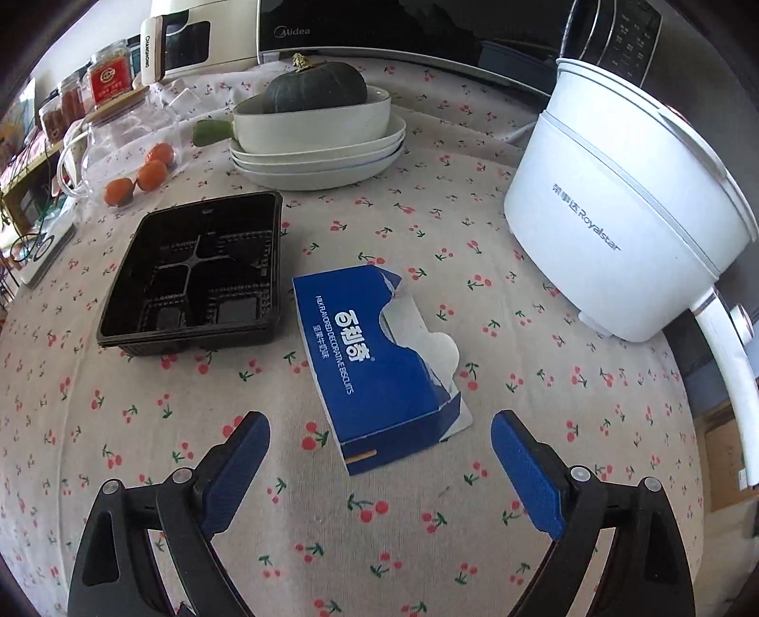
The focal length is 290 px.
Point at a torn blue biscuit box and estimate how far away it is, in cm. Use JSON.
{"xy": [369, 360], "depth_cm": 12.8}
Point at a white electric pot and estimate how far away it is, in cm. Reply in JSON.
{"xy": [616, 213], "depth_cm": 12.8}
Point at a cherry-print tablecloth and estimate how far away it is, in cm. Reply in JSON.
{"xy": [427, 546], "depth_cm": 10.6}
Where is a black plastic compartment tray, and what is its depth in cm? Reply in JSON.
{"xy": [189, 279], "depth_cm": 14.0}
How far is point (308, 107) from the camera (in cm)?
17.7
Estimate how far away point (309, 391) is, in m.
0.139
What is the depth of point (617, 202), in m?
0.124
